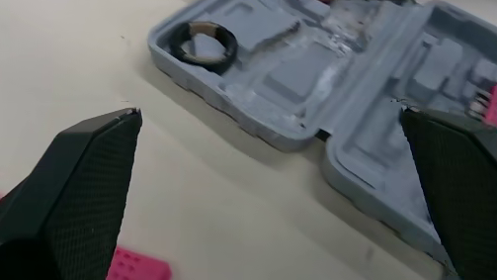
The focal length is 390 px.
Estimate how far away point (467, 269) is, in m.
0.075
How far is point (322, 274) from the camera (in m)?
0.177
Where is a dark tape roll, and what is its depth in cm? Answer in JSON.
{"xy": [185, 31], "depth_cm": 25.3}
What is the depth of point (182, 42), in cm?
25.2
